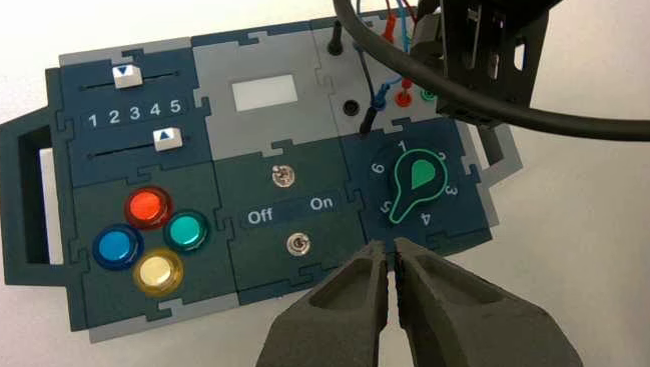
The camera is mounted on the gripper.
Give the depth of the spot at (132, 204) relative to the camera. [centimeters] Answer in JSON.
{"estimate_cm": 31.7}
Given the spot at (120, 58) and the spot at (404, 67), return the one closer to the camera. Answer in JSON.
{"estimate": "spot at (404, 67)"}
How far away from the viewer does the spot at (265, 294) sit? [centimeters] Answer in JSON.
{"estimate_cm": 31.7}
